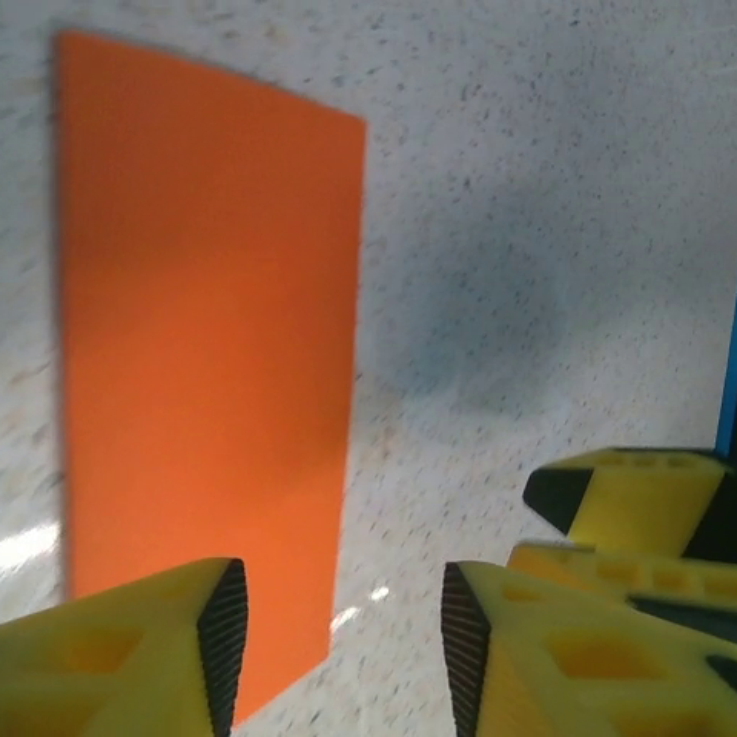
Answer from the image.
The gap from the gripper tips to the sheet @ 208,352 is around 3 in.
